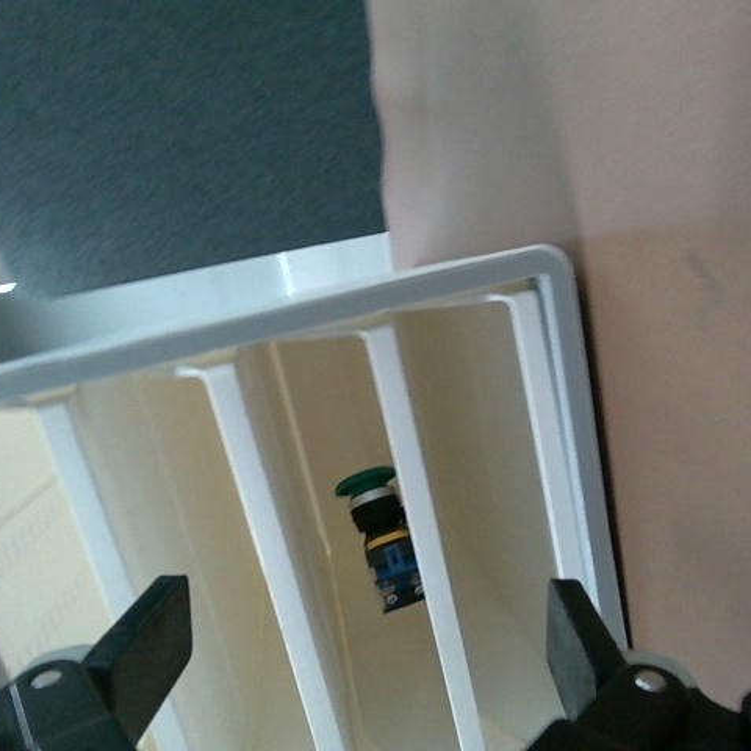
Q1. Point to a green button, then give the depth in cm.
A1. x=376, y=526, 34.1 cm

